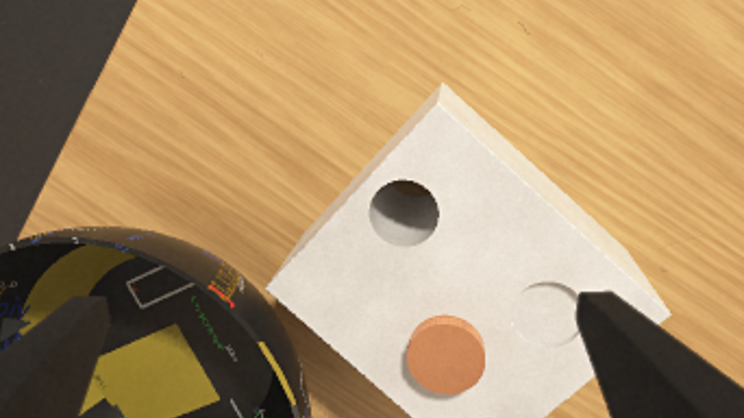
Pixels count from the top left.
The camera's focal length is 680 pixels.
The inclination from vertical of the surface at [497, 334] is 89°.
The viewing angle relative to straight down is 18°.
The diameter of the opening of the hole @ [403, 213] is 24 mm.
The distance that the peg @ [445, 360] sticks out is 8 mm.
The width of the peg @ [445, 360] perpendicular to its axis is 27 mm.
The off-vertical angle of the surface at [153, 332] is 90°.
